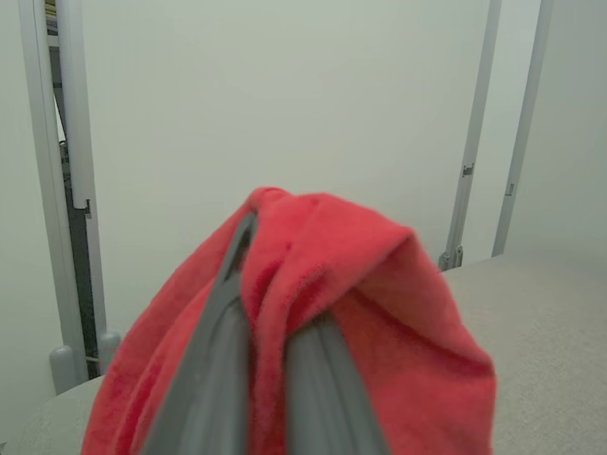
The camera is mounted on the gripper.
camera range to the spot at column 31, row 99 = 49.0 centimetres.
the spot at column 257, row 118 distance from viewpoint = 71.0 centimetres.
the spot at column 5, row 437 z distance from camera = 61.3 centimetres.
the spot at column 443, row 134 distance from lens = 107.4 centimetres.
